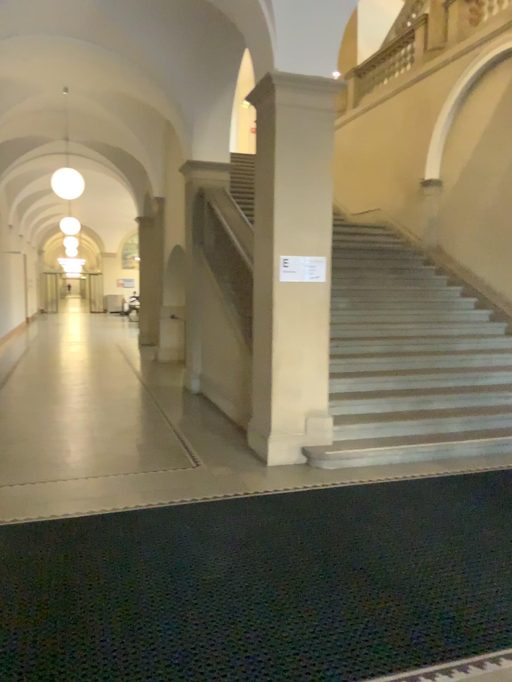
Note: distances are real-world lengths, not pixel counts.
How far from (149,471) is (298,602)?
211 centimetres

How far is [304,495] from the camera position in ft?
13.7

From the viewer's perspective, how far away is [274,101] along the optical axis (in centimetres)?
466

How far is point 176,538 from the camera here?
11.3 feet

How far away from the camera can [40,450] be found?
15.9 ft

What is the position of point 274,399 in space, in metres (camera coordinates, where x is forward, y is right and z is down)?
(4.86, 0.17, 0.57)

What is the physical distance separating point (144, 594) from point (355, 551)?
4.07 feet

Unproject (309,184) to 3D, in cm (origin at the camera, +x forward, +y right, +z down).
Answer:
(479, 46, -127)

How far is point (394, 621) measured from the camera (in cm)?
264

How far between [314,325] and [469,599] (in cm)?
258

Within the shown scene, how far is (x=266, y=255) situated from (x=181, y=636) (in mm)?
3147

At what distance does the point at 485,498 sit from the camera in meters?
4.19

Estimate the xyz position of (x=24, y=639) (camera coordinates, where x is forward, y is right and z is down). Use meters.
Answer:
(2.47, -1.01, 1.34)

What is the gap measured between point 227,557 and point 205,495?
957 millimetres

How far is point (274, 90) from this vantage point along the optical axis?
464cm

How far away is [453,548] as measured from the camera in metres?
3.37

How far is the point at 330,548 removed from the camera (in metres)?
3.34
